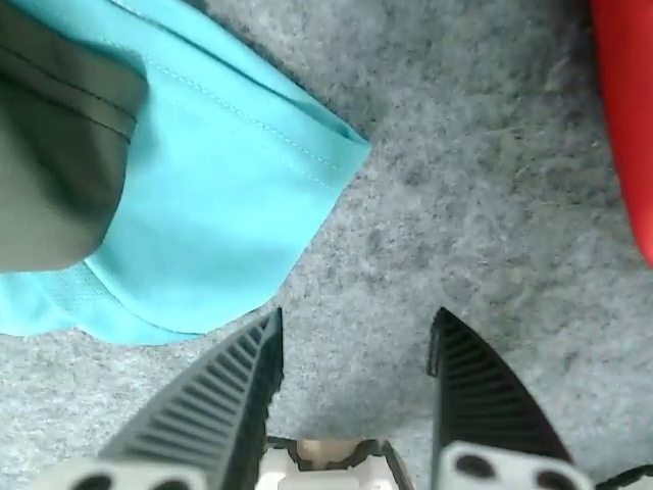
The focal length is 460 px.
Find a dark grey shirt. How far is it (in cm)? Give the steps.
Location: (56, 164)
Edge pixels: (73, 42), (73, 263)
Size in the image = 263 - 42 = 221 px
True size ≈ 6.1 cm
Distance from the camera = focal length · true size / size in the image = 460 · 6.1 / 221 = 12.7 cm
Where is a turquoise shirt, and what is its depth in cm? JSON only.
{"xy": [205, 195], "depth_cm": 15.5}
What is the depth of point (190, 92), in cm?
13.9
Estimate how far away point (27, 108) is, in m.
0.121
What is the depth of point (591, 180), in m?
0.168
